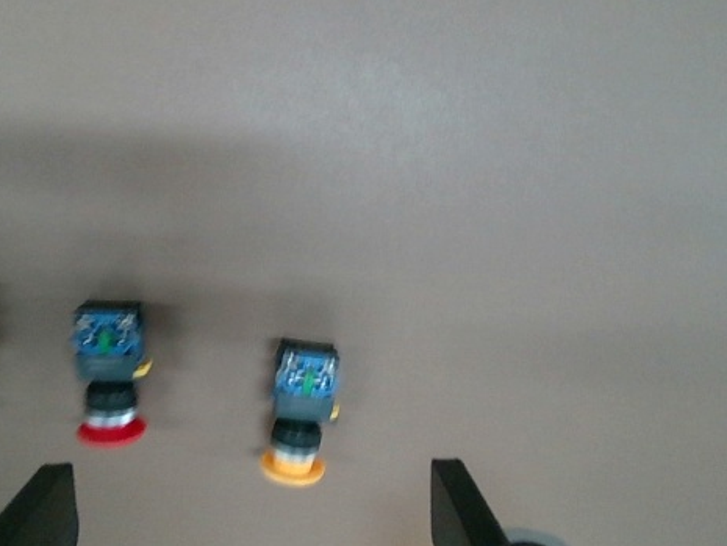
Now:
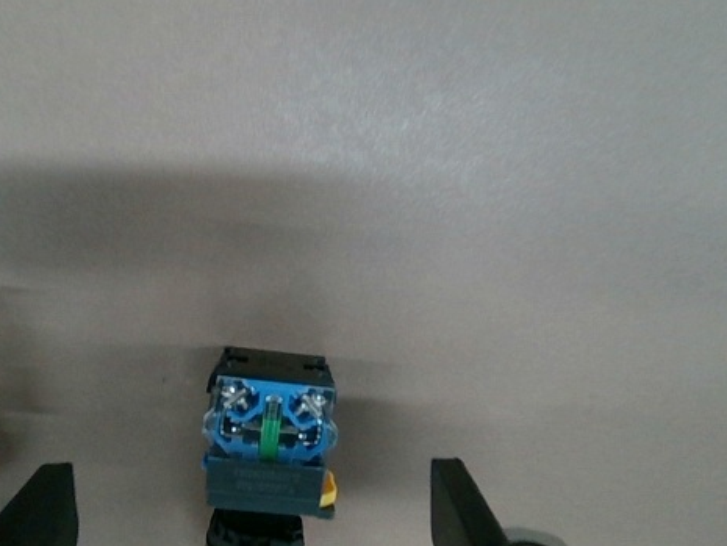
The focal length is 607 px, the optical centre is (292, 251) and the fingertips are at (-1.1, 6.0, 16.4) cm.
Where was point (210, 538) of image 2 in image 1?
[273, 432]
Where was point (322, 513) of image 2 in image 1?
[332, 422]
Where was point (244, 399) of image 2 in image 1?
[296, 365]
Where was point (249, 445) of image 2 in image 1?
[297, 387]
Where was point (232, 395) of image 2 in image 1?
[290, 362]
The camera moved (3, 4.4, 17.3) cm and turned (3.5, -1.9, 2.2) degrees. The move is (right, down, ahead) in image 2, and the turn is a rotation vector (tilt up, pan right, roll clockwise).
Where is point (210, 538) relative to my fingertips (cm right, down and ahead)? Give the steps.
In image 1: (273, 432)
Lens distortion: small
With the camera's turn undone = (273, 432) rotated by (-3.5, 1.9, -2.2) degrees = (301, 473)
Parallax in x = 301 - 210 = 91 px
Pixels from centre = 301 - 292 = 9 px
Depth = (focal length * move right - pixels from centre * move ahead) / parallax = (607 * 3 - 9 * 17.3) / 91 = (1821 - 155.7) / 91 = 1665.3 / 91 = 18.3 cm
Right of the camera = (x - centre x) * depth / focal length = (210 - 292) * 18.3 / 607 = -2.5 cm
Down from the camera = (y - centre y) * depth / focal length = (538 - 251) * 18.3 / 607 = 8.7 cm
From the fingertips = (right, down, depth) - fingertips = (-2.5, 8.7, 18.3) - (-1.1, 6.0, 16.4) = (-1.4, 2.7, 1.9) cm
Is that point where the fingertips would close? no
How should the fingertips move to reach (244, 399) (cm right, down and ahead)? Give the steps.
In image 1: (296, 365)
Lens distortion: small
With the camera's turn undone = (296, 365) rotated by (-3.5, 1.9, -2.2) degrees = (321, 403)
Parallax in x = 321 - 244 = 77 px
Pixels from centre = 321 - 292 = 29 px
Depth = (focal length * move right - pixels from centre * move ahead) / parallax = (607 * 3 - 29 * 17.3) / 77 = (1821 - 501.7) / 77 = 1319.3 / 77 = 17.1 cm
Right of the camera = (x - centre x) * depth / focal length = (244 - 292) * 17.1 / 607 = -1.4 cm
Down from the camera = (y - centre y) * depth / focal length = (399 - 251) * 17.1 / 607 = 4.2 cm
From the fingertips = (right, down, depth) - fingertips = (-1.4, 4.2, 17.1) - (-1.1, 6.0, 16.4) = (-0.3, -1.8, 0.7) cm
Is that point where the fingertips would close? maybe
